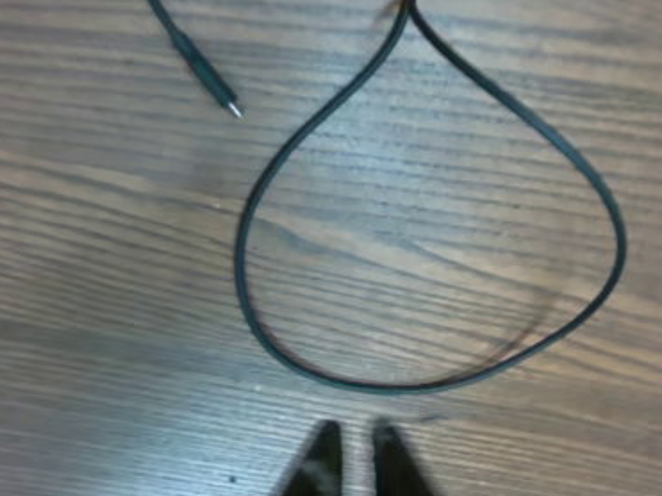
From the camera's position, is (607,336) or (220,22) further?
(607,336)

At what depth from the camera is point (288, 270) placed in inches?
10.58

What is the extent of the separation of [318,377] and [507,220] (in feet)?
0.386

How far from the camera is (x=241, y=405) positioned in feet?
0.912

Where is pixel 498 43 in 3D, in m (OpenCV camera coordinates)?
(0.077, -0.094, 0.261)

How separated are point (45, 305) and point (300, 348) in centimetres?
11.4

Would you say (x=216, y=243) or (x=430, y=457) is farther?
(x=430, y=457)

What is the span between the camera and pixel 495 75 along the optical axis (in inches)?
10.37

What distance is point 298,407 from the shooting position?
0.923 ft

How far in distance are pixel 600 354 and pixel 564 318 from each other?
0.097 ft

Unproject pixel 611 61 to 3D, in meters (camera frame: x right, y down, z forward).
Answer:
(0.134, -0.089, 0.268)

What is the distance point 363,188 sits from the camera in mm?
266

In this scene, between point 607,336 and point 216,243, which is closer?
point 216,243

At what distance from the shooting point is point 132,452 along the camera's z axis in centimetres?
27.6

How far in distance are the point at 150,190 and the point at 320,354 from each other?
0.107 meters

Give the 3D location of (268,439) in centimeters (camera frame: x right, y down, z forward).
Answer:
(-3.0, 9.3, 28.2)

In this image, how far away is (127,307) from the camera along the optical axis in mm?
264

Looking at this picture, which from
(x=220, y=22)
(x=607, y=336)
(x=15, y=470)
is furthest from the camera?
(x=607, y=336)

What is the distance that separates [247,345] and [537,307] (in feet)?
0.473

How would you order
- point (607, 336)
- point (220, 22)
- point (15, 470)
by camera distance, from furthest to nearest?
1. point (607, 336)
2. point (15, 470)
3. point (220, 22)

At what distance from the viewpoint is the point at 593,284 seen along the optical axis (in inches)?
11.29

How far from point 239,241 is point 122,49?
0.309ft

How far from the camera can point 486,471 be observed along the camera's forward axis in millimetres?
299
